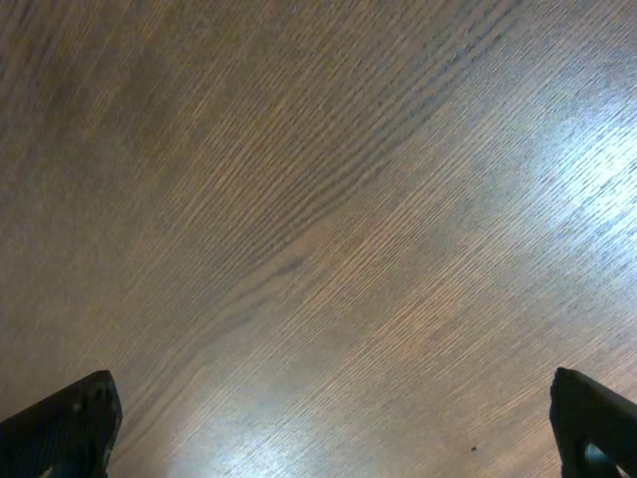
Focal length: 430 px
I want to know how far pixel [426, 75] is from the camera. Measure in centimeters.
21.6 cm from the camera.
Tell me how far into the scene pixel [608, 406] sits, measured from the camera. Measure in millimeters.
74 mm.
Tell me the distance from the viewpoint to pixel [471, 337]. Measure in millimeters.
Maybe 280 mm.
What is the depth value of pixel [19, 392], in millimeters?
The depth is 311 mm.
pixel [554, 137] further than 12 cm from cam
Yes.
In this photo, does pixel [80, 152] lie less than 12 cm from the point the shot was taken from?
No.
